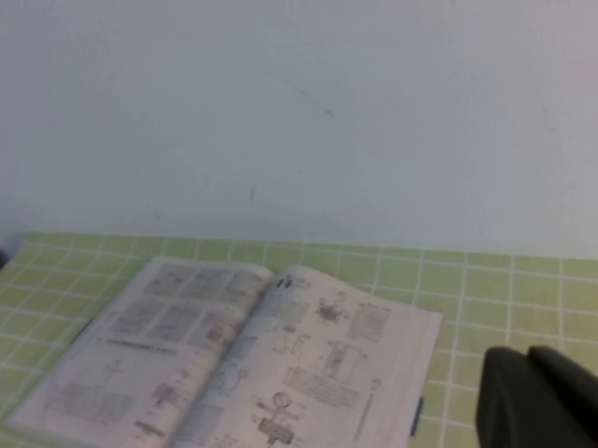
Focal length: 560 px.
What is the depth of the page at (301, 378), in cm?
53.1
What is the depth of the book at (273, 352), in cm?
59.4
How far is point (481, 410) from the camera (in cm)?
11.7
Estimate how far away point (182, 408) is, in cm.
53.0
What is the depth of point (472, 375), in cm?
53.9
